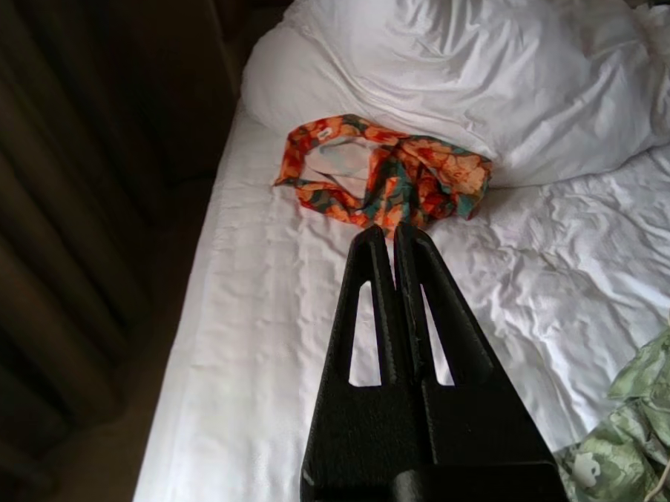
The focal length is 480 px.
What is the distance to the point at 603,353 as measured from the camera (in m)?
0.684

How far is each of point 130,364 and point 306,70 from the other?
1.032 m

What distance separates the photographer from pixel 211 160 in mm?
2075

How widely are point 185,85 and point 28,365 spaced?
1149mm

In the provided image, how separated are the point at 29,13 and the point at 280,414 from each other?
1.416 meters

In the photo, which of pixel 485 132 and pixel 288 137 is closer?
pixel 485 132

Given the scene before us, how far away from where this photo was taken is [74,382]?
127.0cm

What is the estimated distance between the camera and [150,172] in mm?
1880

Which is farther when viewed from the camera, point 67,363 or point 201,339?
point 67,363

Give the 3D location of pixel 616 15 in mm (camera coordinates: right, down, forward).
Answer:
(568, -478, 956)

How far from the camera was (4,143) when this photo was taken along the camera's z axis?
3.719 feet

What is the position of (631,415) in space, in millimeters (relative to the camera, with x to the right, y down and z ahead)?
(375, 209, 587)

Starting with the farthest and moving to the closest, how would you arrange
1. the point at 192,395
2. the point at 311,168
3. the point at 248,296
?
the point at 311,168, the point at 248,296, the point at 192,395

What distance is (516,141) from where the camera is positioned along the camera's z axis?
3.018 ft

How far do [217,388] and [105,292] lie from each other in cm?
94.4

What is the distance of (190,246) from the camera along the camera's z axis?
1.869 metres

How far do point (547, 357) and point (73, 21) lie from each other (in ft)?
5.652

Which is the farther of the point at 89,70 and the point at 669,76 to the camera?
the point at 89,70

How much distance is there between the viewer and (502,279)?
2.663ft

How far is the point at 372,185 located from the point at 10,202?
83.0cm

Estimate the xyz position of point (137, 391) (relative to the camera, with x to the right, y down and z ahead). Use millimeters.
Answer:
(-585, 417, 1412)

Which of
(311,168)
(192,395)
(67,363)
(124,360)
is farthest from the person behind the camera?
(124,360)

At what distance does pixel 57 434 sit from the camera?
4.262ft
